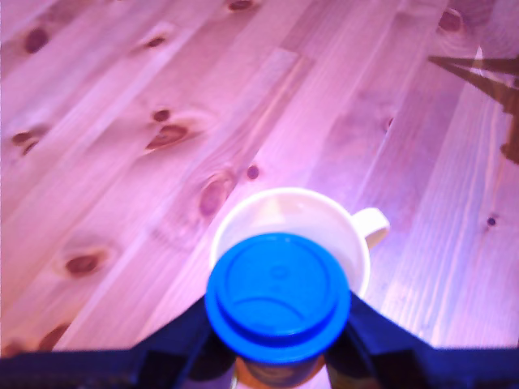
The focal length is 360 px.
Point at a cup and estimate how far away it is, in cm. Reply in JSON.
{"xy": [278, 291], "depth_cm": 8.8}
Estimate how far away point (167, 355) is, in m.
0.063
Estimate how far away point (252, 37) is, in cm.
39.7
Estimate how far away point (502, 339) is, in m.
0.242
